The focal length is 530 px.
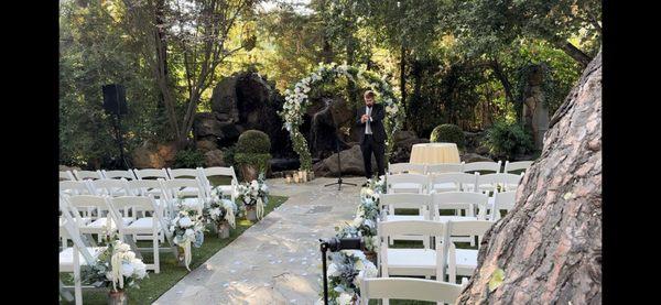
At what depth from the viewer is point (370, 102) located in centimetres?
1023

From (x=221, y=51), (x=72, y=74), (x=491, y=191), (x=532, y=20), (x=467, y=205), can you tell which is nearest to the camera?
(x=467, y=205)

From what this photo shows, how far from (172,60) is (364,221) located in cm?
1334

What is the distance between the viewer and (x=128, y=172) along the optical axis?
25.9 feet

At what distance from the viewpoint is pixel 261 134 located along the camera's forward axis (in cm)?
1280

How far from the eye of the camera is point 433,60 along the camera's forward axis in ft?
59.1

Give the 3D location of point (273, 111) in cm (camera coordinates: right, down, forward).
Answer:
(-178, -128, 1661)

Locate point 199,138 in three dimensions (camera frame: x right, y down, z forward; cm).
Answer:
(-401, -44, 1625)

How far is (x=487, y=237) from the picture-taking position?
216cm

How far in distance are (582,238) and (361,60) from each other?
17.9 m

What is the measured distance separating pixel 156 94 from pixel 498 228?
1488 cm

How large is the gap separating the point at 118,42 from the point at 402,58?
926 centimetres

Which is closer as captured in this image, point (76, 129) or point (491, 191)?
point (491, 191)

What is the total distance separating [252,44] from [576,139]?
15369 mm

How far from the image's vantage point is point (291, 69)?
18.8 metres

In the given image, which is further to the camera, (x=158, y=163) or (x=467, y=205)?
(x=158, y=163)

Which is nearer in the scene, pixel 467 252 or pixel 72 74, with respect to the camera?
pixel 467 252

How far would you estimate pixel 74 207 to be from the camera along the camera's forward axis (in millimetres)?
5129

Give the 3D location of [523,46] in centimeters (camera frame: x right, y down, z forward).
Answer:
(516, -282, 1412)

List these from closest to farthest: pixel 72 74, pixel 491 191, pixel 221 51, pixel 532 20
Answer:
pixel 491 191, pixel 532 20, pixel 72 74, pixel 221 51

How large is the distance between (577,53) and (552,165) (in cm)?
1176

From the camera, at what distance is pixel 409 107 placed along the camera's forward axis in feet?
60.3

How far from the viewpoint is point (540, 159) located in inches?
89.6
